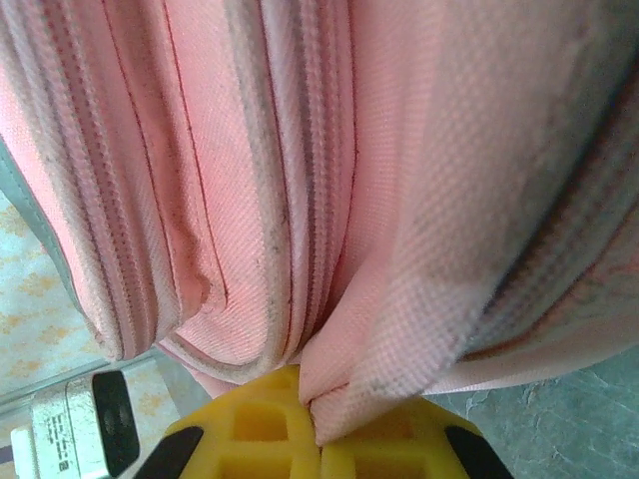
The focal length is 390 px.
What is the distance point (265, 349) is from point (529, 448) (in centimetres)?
13.2

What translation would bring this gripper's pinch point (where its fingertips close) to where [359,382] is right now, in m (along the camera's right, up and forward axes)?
(0.005, 0.014, -0.036)

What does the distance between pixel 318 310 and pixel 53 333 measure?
2.845 ft

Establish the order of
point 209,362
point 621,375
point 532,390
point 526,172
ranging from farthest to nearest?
point 532,390, point 621,375, point 209,362, point 526,172

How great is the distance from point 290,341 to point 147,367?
3.162 ft

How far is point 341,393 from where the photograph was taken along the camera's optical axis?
0.061 meters

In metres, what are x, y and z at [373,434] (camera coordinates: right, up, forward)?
(0.008, -0.032, 0.062)

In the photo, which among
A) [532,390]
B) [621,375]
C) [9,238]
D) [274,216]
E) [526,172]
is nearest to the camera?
[526,172]

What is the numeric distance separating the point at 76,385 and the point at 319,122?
0.157m

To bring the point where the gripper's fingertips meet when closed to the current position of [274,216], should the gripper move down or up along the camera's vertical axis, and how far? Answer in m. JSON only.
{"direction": "up", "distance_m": 0.039}

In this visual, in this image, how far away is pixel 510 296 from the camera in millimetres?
52

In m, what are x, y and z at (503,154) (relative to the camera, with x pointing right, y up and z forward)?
(0.020, 0.009, 0.042)

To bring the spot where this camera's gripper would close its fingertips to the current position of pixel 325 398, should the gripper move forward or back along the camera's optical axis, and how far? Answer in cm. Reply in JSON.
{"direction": "back", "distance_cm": 2.9}

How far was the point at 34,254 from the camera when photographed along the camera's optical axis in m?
0.631

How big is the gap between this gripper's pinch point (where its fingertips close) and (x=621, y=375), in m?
0.097

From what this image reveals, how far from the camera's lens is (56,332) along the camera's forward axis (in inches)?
29.66

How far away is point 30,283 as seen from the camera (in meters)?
0.658

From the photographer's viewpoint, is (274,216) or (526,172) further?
(274,216)

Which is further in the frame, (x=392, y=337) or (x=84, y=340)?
(x=84, y=340)

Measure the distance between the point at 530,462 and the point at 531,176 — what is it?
160 mm

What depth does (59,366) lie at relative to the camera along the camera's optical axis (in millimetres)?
812

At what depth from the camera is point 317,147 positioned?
0.213 feet

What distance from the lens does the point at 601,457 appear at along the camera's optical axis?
0.132m

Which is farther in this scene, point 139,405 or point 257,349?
point 139,405

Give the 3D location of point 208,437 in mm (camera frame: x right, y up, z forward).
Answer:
(-18, -32, 61)

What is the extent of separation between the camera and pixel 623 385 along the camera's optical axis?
0.399ft
